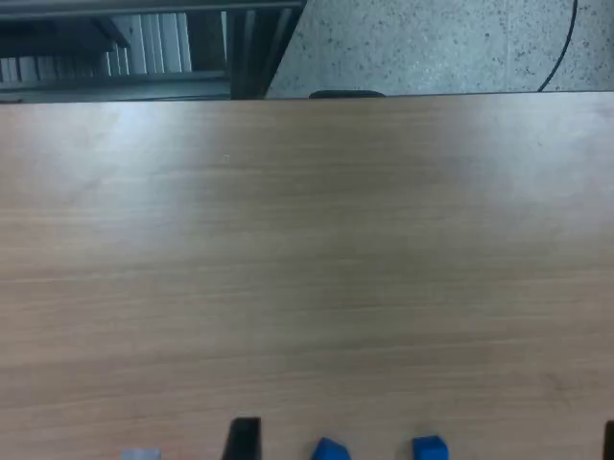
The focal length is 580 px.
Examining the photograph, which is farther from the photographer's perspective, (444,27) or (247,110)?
(444,27)

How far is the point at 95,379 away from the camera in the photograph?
493mm

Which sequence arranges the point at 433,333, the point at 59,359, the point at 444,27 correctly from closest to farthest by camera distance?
the point at 59,359
the point at 433,333
the point at 444,27

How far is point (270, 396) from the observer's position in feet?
1.688

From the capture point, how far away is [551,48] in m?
1.253

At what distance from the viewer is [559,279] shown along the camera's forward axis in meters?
0.543

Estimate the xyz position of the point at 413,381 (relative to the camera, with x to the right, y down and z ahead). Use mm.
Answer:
(96, 136, 532)

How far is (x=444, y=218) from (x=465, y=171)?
0.149ft

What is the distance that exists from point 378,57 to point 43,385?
0.936 meters

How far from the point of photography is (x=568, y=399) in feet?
1.819

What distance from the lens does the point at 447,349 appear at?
1.751 feet

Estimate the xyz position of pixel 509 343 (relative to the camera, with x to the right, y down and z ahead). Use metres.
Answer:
(0.187, 0.103, 0.542)

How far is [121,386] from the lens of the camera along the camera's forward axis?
49.7cm

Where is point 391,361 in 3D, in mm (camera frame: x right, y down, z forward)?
(77, 117, 527)

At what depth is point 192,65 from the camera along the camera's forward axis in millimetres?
1022

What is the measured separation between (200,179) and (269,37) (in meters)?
0.164

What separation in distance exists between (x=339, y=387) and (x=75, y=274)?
24.5cm

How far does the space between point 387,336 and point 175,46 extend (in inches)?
27.53

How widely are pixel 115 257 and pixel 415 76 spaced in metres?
0.893

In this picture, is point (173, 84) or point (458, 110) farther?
point (173, 84)

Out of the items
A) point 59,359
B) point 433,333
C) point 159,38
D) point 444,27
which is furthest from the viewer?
point 444,27

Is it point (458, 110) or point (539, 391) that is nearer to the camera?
point (458, 110)

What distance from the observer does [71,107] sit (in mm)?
474
